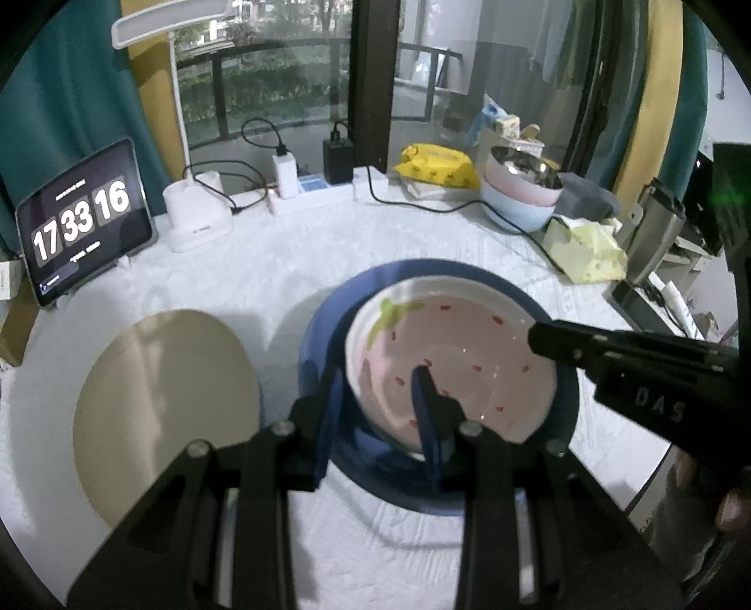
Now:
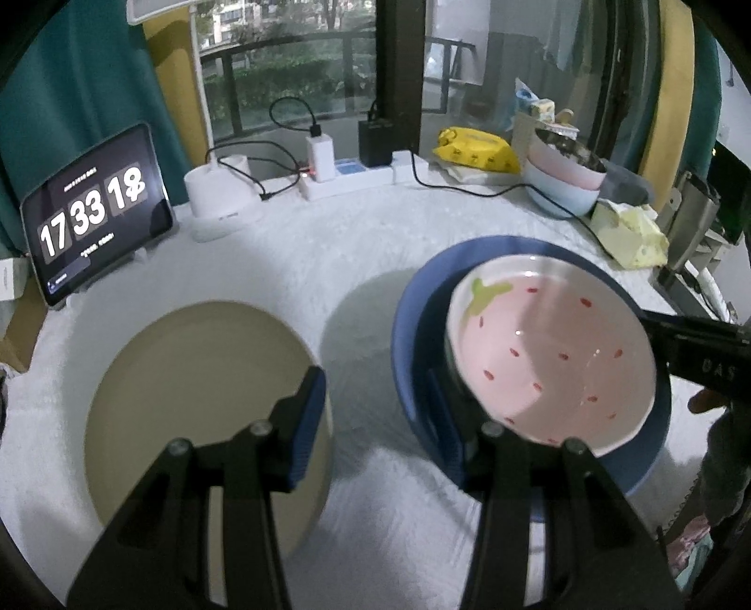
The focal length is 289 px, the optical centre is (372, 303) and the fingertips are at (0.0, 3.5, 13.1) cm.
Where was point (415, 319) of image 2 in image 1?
[328, 334]
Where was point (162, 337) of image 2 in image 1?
[139, 340]
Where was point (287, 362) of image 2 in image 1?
[239, 370]
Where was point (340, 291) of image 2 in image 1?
[288, 303]
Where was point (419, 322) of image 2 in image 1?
[332, 337]
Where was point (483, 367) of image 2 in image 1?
[395, 375]
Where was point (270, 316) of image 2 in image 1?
[225, 327]
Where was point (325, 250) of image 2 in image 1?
[281, 265]
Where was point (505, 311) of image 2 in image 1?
[419, 326]
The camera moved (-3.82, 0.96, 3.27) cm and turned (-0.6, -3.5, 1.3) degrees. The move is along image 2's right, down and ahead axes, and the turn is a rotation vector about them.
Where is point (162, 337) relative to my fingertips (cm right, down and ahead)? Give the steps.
Same point in image 1: (139, 340)
Lens distortion: too large to triangulate
Depth ≈ 18.1 cm
Right of the camera ≈ -16.5 cm
Down from the camera ≈ 2.6 cm
From the fingertips = (right, down, depth) - fingertips = (-16.5, 2.6, 18.1) - (0.0, 3.5, 13.1) = (-16.5, -0.9, 5.0) cm
Is that point where the fingertips would close? no
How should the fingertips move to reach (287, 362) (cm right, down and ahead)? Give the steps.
Same point in image 1: (239, 370)
Lens distortion: too large to triangulate
Depth ≈ 17.0 cm
Right of the camera ≈ -5.3 cm
Down from the camera ≈ 3.7 cm
From the fingertips = (right, down, depth) - fingertips = (-5.3, 3.7, 17.0) - (0.0, 3.5, 13.1) = (-5.3, 0.2, 3.9) cm
Is that point where the fingertips would close? no
